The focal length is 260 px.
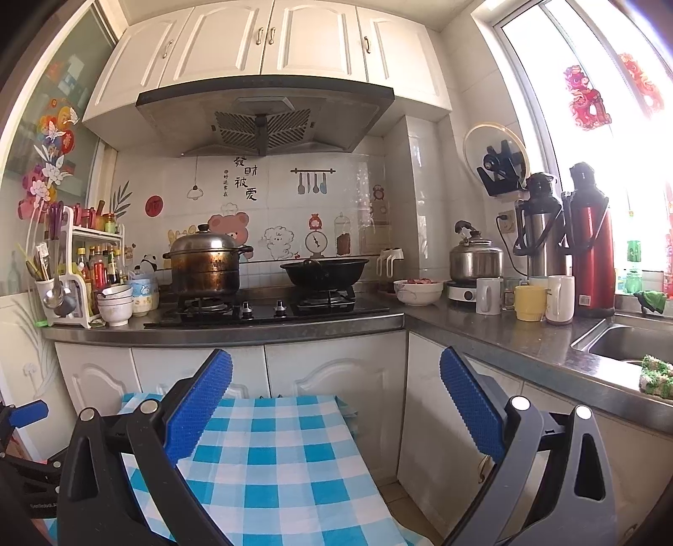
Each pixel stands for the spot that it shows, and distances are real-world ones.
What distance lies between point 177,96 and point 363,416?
1.18 m

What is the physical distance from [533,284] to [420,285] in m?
0.35

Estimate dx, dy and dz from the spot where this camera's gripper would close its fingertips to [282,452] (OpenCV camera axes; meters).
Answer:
(-0.112, 0.312, 0.293)

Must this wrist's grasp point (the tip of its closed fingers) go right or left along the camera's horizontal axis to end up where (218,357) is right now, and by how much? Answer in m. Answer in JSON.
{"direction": "left", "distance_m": 0.055}

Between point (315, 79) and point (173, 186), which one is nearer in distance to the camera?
point (315, 79)

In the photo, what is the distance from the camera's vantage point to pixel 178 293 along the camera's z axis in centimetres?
74.5

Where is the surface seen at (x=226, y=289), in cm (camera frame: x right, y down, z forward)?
(-36.9, 3.8, 80.3)

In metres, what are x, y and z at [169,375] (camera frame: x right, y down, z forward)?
(-0.476, 0.274, 0.580)

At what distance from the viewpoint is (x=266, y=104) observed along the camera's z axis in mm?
706

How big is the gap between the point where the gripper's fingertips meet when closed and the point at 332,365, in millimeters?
606

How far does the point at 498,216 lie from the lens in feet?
2.97

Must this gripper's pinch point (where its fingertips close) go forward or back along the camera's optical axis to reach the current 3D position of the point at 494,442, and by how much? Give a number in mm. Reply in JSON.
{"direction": "back", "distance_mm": 68}

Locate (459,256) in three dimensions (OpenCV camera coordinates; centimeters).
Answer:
(40.2, -7.1, 79.1)

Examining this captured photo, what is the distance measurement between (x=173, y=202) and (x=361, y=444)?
1289 millimetres

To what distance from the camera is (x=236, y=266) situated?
2.798 feet

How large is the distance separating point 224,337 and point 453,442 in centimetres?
63.4

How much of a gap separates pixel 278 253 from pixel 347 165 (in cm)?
55.6

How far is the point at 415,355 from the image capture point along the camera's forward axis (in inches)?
27.64

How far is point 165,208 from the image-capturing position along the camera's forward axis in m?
1.00

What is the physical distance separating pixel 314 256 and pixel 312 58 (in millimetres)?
892

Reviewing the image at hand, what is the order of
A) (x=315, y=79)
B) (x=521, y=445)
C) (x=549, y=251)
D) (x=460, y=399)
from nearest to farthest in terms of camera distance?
(x=521, y=445), (x=460, y=399), (x=549, y=251), (x=315, y=79)

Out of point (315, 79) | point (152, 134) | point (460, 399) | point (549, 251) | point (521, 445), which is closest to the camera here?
point (521, 445)

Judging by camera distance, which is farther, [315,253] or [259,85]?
[315,253]

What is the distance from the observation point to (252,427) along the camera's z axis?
0.50 metres

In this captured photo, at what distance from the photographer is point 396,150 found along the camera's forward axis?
3.701ft

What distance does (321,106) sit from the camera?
2.619ft

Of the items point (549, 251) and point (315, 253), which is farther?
point (315, 253)
